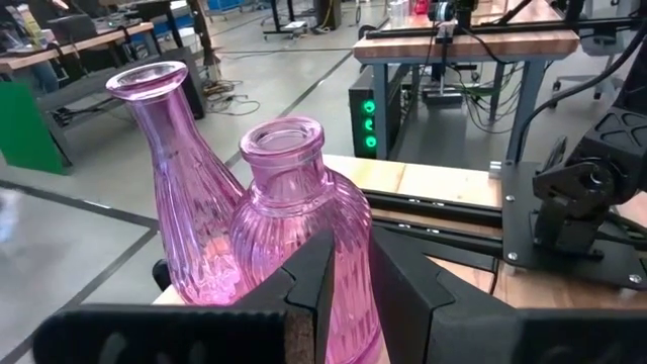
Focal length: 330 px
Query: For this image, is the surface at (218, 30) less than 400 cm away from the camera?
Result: no
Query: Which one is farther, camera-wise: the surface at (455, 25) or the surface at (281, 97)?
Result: The more distant is the surface at (281, 97).
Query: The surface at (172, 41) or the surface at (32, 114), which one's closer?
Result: The nearer one is the surface at (32, 114).
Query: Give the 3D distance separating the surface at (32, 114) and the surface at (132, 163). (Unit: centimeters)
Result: Best guess: 73 cm.
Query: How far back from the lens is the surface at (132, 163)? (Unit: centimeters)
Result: I'd estimate 257 cm.
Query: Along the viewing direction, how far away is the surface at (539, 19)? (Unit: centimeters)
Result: The camera is 124 cm from the surface at (539, 19).
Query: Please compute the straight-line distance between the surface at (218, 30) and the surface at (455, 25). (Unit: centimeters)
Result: Close to 562 cm.
